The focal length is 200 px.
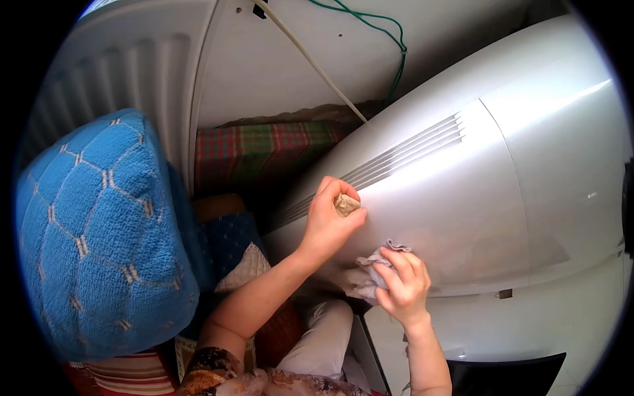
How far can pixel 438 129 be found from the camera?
0.23 metres

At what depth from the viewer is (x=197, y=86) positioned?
0.30 meters

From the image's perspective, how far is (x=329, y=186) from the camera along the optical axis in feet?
0.97

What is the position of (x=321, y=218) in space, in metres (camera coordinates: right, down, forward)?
(0.006, 0.027, 0.277)

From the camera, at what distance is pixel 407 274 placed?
278 millimetres

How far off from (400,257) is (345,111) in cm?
51.1

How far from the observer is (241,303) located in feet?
0.87

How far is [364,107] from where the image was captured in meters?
0.64

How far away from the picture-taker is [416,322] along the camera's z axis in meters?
0.27

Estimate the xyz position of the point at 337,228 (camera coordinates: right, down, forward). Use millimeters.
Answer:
(27, 41, 269)

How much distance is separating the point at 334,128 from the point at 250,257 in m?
0.45

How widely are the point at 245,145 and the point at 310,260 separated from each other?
31.6 cm

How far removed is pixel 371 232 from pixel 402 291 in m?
0.12

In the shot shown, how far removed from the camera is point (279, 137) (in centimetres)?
50.5

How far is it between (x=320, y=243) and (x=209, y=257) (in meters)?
0.29

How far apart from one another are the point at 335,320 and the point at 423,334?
30.1cm

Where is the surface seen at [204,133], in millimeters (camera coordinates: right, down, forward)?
(-246, -142, 381)

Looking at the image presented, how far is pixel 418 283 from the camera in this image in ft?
0.91
